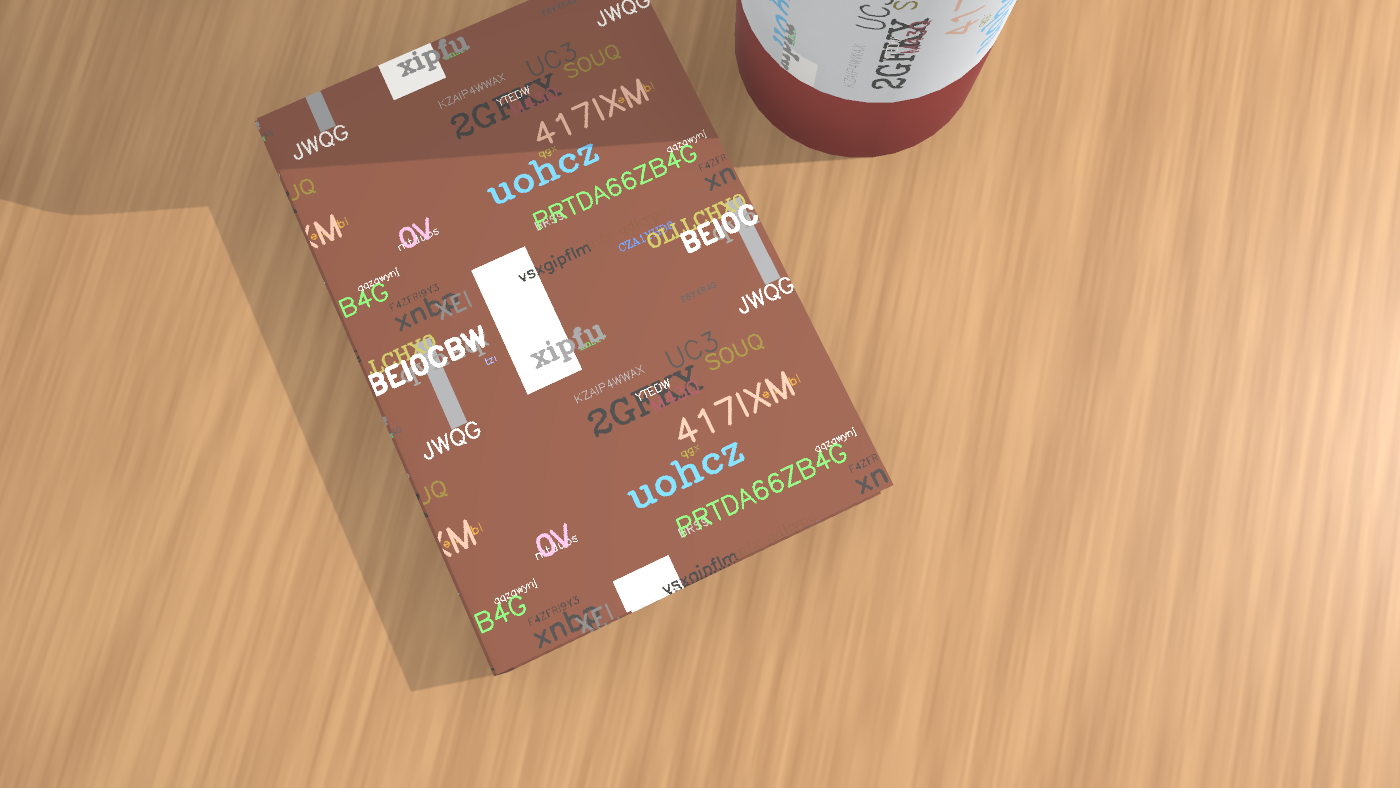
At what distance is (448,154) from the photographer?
0.340 metres

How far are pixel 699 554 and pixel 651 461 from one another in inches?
1.10

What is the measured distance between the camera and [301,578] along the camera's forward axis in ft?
1.124

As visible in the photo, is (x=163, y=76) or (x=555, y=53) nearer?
(x=555, y=53)

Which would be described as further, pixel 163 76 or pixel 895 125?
pixel 163 76

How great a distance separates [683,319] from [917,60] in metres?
0.091

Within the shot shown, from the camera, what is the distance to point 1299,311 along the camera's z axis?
35.5cm

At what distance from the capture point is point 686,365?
12.94 inches

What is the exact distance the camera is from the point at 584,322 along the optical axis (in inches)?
13.03

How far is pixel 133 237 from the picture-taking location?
1.185 ft

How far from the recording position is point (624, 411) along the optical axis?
1.071ft

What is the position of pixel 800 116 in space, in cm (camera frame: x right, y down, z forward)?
(2.9, -8.0, 34.8)

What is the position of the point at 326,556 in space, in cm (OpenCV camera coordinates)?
(-10.7, 4.6, 34.4)

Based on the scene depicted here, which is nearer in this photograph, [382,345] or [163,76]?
[382,345]

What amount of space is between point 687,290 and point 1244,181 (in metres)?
0.174

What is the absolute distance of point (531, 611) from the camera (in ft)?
1.039

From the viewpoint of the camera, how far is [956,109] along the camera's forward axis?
361 millimetres

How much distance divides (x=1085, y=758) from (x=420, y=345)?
216 mm

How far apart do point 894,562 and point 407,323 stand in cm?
15.2

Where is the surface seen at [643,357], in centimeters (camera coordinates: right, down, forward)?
(-1.5, -1.0, 32.9)

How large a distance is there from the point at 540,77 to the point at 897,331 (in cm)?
12.7
